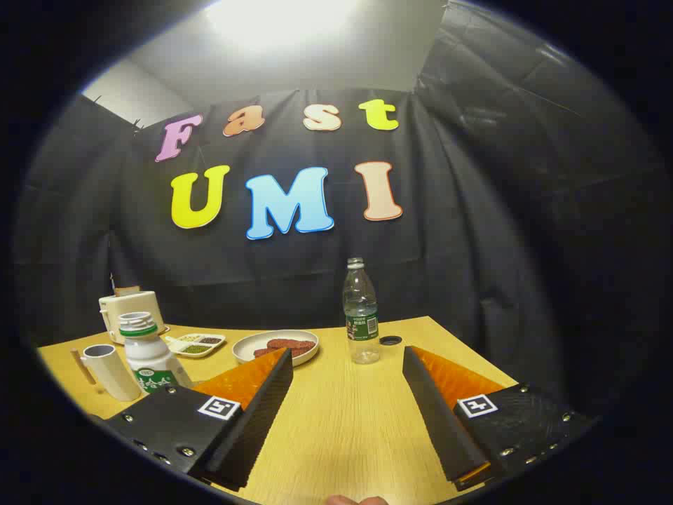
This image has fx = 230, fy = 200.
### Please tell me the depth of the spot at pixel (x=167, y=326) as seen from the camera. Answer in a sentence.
Relative to the camera, the spot at pixel (x=167, y=326) sits at a depth of 0.679m.

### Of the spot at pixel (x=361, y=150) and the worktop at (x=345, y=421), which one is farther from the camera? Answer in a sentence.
Measured from the camera, the farther of the worktop at (x=345, y=421) and the spot at pixel (x=361, y=150) is the spot at pixel (x=361, y=150).

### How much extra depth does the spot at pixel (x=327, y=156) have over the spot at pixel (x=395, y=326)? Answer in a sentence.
How much farther the spot at pixel (x=327, y=156) is than the spot at pixel (x=395, y=326) from the camera: 0.269m.

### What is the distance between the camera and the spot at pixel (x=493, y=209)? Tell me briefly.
The depth at the spot at pixel (x=493, y=209) is 0.715m.

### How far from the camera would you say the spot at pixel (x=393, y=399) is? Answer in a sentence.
Seen from the camera, the spot at pixel (x=393, y=399) lies at a depth of 0.255m.

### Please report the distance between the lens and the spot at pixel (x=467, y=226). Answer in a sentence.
Relative to the camera, the spot at pixel (x=467, y=226) sits at a depth of 0.782m.

